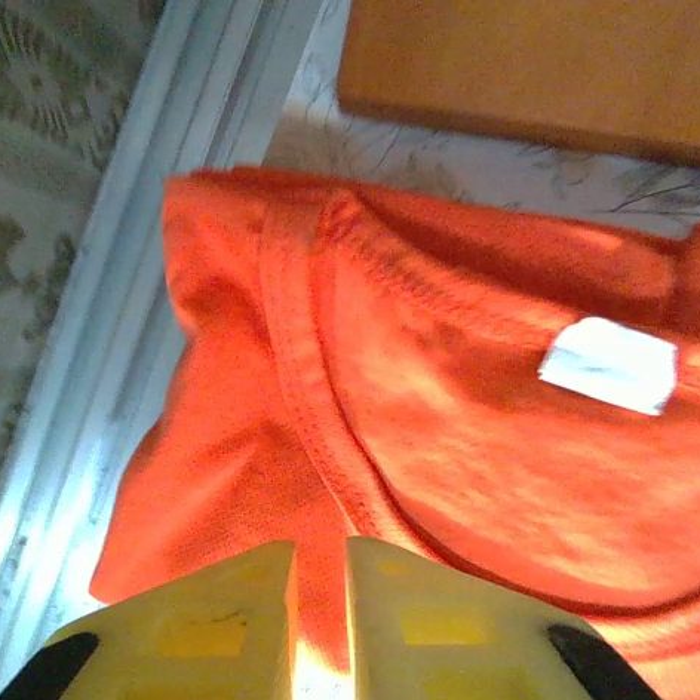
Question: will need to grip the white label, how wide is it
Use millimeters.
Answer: 17 mm

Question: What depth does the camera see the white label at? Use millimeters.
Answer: 126 mm

